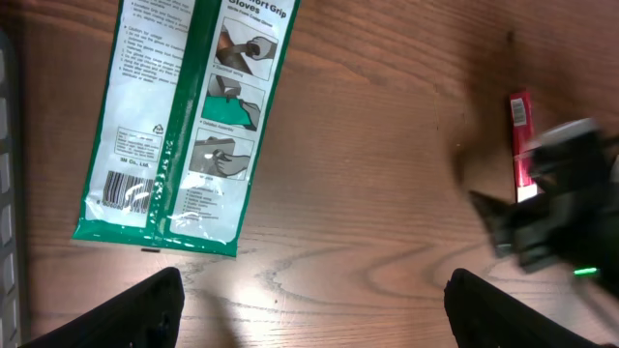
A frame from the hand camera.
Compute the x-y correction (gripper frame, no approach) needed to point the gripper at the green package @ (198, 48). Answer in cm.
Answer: left by 9.4 centimeters, up by 5.2 centimeters
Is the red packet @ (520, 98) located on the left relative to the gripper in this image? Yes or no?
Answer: no
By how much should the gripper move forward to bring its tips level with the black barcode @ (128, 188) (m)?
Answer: approximately 0.161 meters
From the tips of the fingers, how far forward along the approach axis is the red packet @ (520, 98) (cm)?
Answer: approximately 31.7 centimeters
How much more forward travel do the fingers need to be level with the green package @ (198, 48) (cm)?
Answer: approximately 20.7 centimeters
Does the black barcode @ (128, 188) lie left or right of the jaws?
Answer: left
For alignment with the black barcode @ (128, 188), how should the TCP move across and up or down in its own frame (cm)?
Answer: left by 15.6 centimeters, down by 5.5 centimeters
